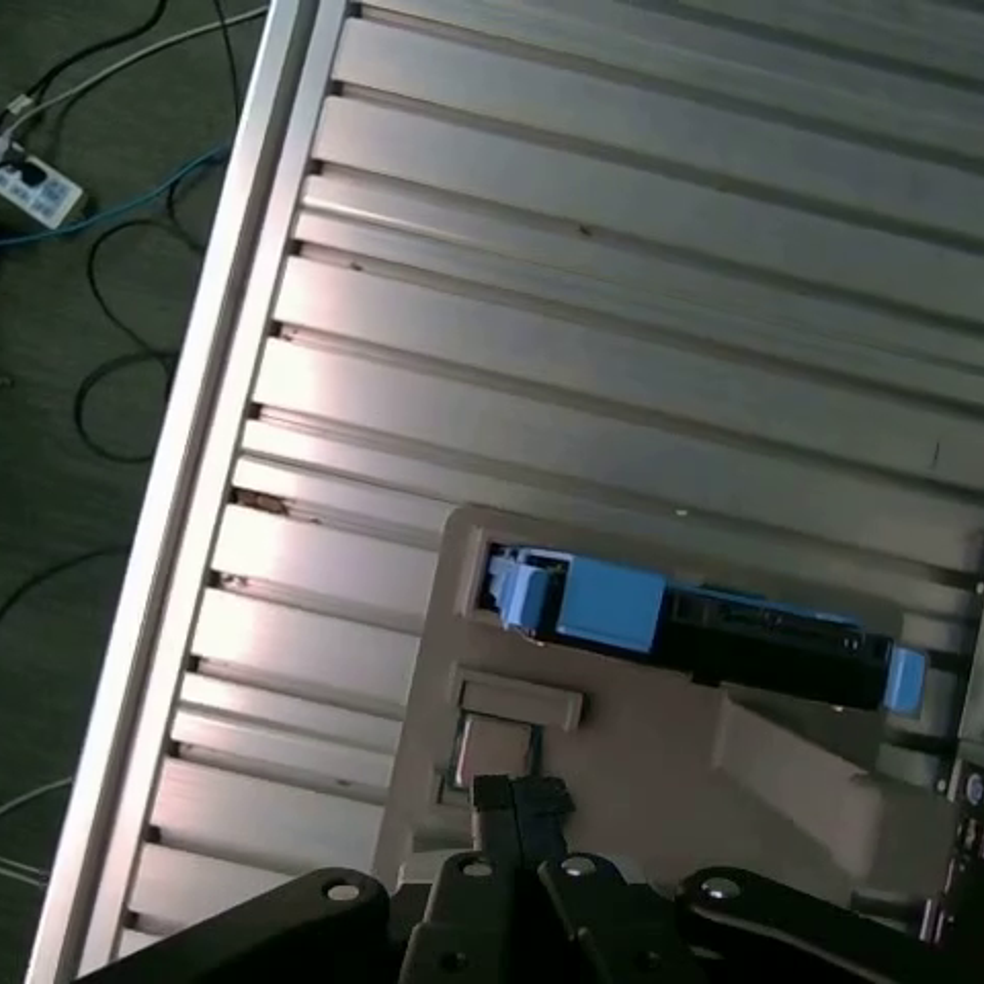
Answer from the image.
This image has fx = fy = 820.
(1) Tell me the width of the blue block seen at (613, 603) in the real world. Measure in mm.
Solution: Probably around 25 mm.
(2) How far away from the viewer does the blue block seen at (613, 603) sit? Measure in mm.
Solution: 220 mm.
